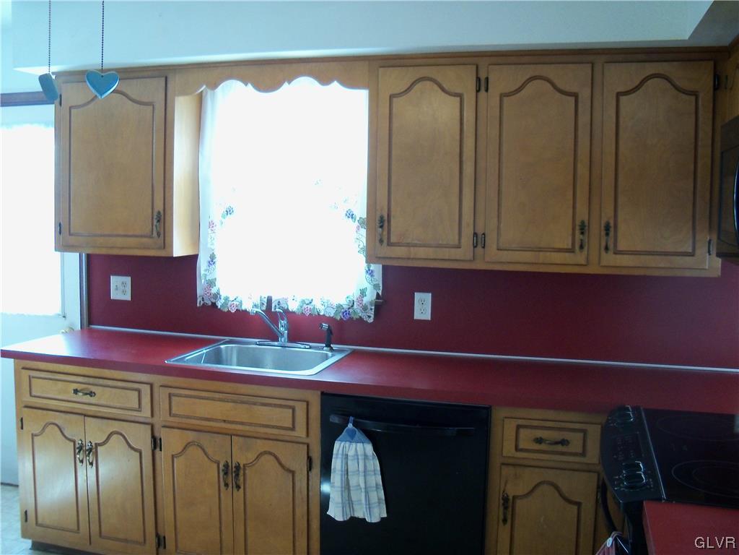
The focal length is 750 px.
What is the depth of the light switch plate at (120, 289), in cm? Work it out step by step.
Opposite edges: (120, 275), (120, 300)
Actual size ~ 11.9 cm
Size in the image = 300 - 275 = 25 px
Depth = focal length * actual size / size in the image = 750 * 11.9 / 25 = 357.0 cm
